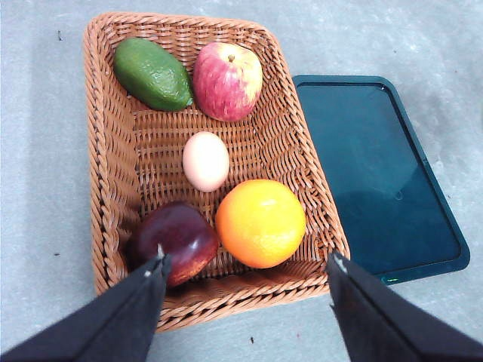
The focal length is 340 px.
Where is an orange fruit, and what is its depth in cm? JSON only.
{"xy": [260, 216], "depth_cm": 27.2}
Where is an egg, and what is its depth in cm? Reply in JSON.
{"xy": [205, 152], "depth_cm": 31.1}
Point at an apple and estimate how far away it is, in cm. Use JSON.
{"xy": [227, 72], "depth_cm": 32.0}
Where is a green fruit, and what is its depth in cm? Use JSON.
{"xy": [149, 73], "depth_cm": 32.1}
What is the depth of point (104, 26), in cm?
32.9
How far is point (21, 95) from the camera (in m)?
0.345
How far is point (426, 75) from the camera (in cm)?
52.6
